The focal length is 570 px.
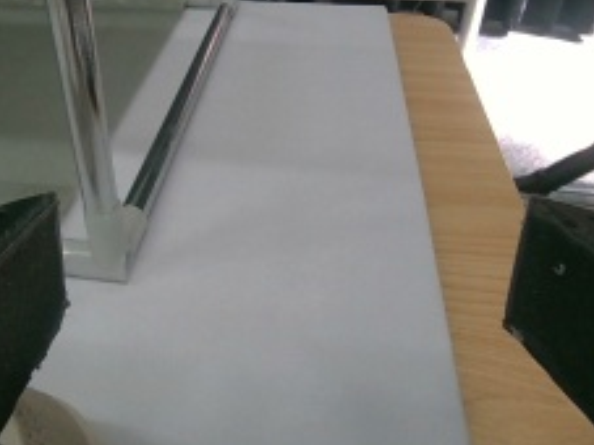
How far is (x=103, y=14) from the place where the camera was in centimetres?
35.9

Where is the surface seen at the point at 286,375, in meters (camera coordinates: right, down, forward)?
(-0.003, 0.041, 0.157)

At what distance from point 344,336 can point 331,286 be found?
0.021 meters

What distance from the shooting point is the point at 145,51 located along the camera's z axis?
318 mm

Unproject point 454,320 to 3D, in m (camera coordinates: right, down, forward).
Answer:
(0.050, 0.031, 0.192)

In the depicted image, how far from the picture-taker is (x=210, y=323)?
0.168m

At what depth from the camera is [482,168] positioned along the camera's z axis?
0.274 meters

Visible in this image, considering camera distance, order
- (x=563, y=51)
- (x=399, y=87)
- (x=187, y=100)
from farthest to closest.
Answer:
(x=563, y=51), (x=399, y=87), (x=187, y=100)

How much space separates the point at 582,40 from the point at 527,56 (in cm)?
28.1

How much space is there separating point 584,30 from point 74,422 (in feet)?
7.294

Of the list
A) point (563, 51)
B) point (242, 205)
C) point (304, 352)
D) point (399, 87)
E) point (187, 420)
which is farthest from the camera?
point (563, 51)

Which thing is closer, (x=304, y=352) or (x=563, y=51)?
(x=304, y=352)

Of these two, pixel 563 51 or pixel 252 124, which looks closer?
pixel 252 124

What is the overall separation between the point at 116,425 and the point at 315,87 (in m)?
0.205

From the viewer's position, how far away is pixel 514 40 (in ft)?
6.399

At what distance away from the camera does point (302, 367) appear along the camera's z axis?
0.523 ft

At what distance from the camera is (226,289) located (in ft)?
0.589

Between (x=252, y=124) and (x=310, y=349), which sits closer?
(x=310, y=349)

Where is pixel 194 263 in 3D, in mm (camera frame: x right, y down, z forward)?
(-34, 13, 187)

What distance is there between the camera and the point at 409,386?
15.8 centimetres

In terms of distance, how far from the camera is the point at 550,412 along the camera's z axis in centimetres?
16.8

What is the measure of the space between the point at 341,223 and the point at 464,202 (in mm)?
70

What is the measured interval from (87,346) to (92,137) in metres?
0.059
